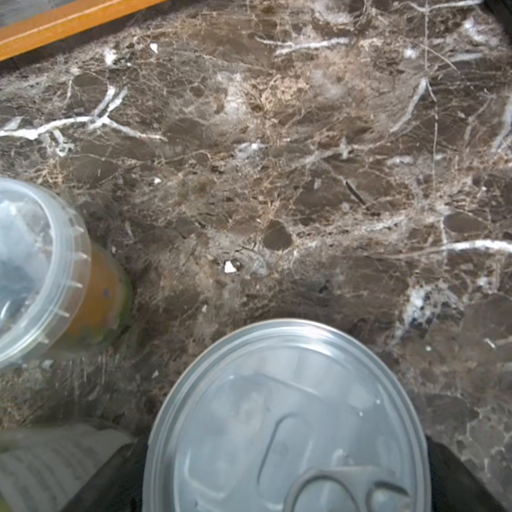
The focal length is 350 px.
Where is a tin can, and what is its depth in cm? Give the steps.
Position in the image: (287, 465)
Endpoints: (149, 439), (424, 439)
Size in the image = 424 - 149 = 275 px
Physical size ≈ 7.3 cm
Distance from the camera = focal length · physical size / size in the image = 350 · 7.3 / 275 = 9.3 cm
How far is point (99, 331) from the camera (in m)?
0.15
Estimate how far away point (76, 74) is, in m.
0.23
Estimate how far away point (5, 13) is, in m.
0.25
